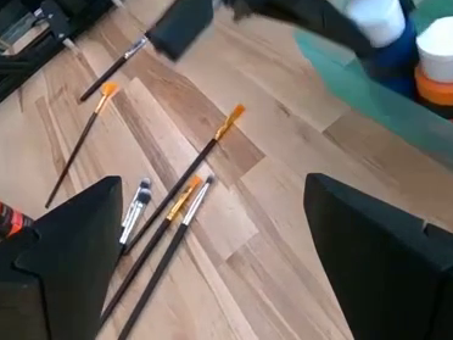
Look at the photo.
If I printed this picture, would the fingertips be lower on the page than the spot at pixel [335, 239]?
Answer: No
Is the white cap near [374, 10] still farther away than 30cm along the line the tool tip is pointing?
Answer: No
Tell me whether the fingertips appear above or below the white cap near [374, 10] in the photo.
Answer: Below
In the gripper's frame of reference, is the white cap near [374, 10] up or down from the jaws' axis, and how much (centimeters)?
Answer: 3.7 up
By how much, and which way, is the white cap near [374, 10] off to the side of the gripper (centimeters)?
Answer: 8.9 right
